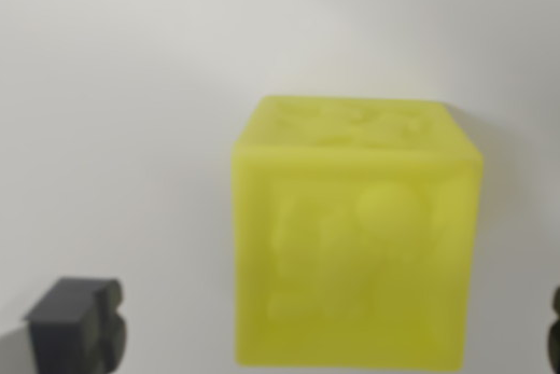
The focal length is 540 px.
The true width of the yellow cube is 5.3 cm.
The depth of the yellow cube is 12.0 cm.
